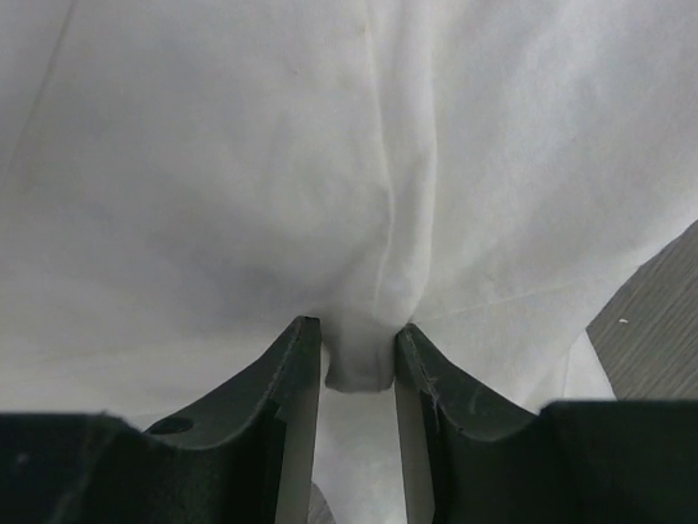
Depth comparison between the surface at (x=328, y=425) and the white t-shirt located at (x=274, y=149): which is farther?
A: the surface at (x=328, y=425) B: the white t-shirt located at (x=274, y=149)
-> A
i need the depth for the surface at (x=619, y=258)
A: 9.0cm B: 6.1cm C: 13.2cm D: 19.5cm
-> C
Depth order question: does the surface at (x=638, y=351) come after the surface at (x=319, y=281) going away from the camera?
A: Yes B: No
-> A
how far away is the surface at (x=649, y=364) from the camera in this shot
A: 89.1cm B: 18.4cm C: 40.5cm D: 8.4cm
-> B
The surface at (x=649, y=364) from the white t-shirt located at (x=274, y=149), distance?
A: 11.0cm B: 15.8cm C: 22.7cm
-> B
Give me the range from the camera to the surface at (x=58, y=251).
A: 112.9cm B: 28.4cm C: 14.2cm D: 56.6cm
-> C
